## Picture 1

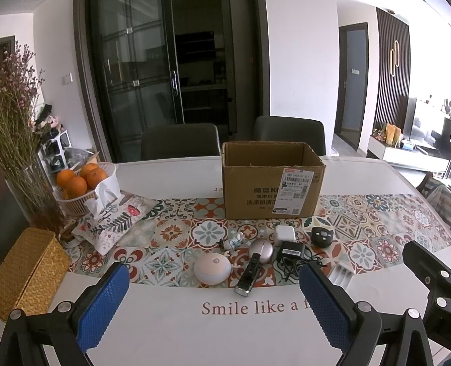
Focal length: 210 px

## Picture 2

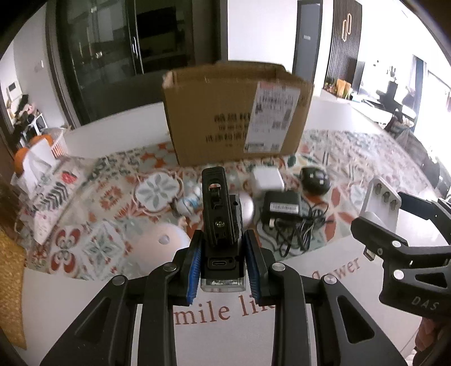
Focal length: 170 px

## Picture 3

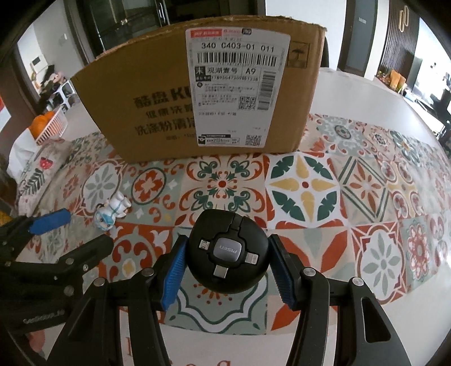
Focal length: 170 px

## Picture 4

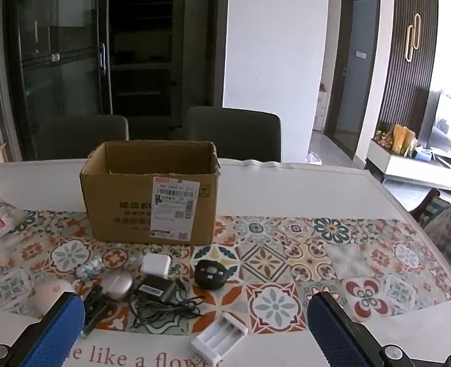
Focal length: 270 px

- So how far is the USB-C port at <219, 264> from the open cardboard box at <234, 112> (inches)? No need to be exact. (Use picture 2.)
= 8
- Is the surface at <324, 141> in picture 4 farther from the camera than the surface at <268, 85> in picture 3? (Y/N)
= Y
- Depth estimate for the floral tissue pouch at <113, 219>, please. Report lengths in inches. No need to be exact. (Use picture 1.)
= 18
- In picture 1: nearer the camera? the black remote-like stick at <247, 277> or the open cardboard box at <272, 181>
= black remote-like stick
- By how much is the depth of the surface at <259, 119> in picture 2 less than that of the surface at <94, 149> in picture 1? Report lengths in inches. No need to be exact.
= 56
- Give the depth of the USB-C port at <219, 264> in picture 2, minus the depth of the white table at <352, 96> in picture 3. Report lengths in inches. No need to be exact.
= -7
